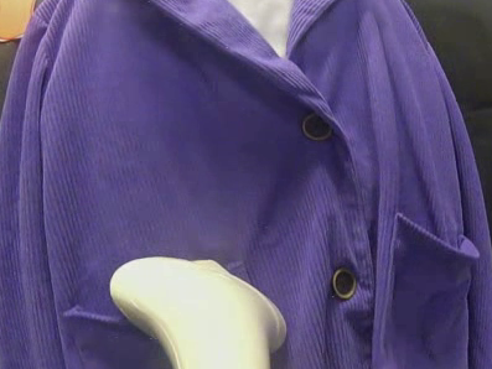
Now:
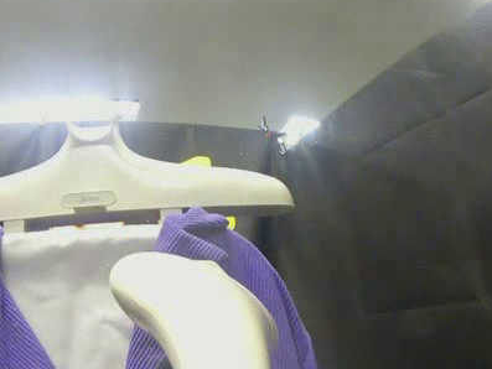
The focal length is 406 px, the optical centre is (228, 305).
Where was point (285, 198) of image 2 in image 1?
out of view
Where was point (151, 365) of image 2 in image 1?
[325, 5]
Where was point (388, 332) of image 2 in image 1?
hidden
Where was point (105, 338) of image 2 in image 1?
out of view
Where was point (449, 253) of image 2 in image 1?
out of view
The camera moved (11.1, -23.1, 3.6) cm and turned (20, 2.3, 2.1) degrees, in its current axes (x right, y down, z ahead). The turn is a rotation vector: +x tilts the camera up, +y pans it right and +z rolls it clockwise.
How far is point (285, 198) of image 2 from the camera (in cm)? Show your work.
Same point in image 1: out of view, so can't triangulate
Estimated depth ≈ 40.0 cm
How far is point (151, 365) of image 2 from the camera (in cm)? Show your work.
Same point in image 1: (325, 5)
Lens distortion: too large to triangulate
Estimated depth ≈ 27.7 cm
